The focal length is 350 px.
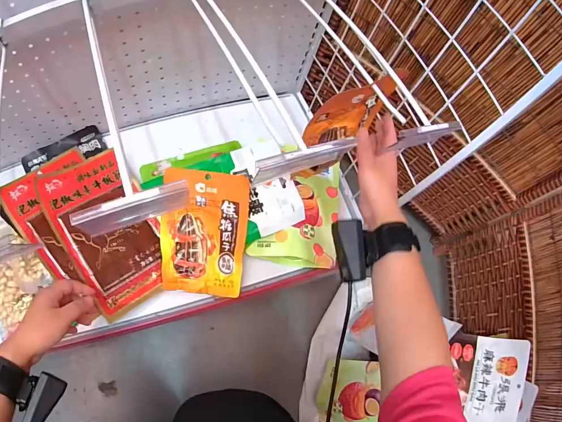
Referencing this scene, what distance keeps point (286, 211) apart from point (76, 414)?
0.60 meters

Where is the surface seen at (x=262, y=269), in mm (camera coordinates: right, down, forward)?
(-29, 93, 554)

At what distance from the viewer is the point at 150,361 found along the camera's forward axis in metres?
0.61

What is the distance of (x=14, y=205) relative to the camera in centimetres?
40.9

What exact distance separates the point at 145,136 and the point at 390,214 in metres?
0.45

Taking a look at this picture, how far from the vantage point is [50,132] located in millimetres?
504

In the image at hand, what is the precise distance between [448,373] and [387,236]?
16.4 centimetres

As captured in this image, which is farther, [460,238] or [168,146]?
[460,238]

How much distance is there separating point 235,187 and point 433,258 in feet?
1.96

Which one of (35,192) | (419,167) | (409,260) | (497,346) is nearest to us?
(409,260)

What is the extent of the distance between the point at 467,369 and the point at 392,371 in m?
0.36

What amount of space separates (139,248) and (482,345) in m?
0.65

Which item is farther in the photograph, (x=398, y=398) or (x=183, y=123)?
(x=183, y=123)

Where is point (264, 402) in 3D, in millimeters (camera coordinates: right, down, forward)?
(-11, 220, 360)

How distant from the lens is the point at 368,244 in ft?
1.27

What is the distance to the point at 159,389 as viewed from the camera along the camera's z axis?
599 mm

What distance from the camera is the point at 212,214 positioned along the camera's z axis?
0.52m

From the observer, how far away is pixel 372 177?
0.40 metres

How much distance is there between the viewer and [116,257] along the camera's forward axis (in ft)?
1.55

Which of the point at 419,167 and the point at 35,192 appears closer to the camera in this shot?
the point at 35,192

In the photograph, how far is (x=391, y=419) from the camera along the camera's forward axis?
259 mm

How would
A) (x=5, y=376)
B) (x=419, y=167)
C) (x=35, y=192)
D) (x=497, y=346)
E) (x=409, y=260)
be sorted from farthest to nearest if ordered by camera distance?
(x=419, y=167)
(x=497, y=346)
(x=35, y=192)
(x=409, y=260)
(x=5, y=376)

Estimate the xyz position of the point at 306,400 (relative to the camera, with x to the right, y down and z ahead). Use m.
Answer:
(0.068, 0.387, 0.644)
